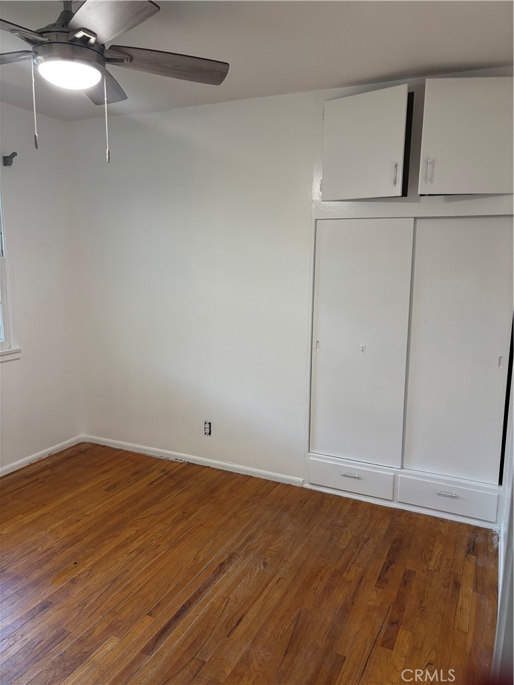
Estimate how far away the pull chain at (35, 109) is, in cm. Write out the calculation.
Opposite edges: (32, 57), (36, 149)
Physical size ≈ 30.4 cm
Size in pixels = √((36 - 32)² + (149 - 57)²) = 92 px
Focal length ≈ 510 px
Distance = focal length · physical size / size in pixels = 510 · 30.4 / 92 = 168.5 cm
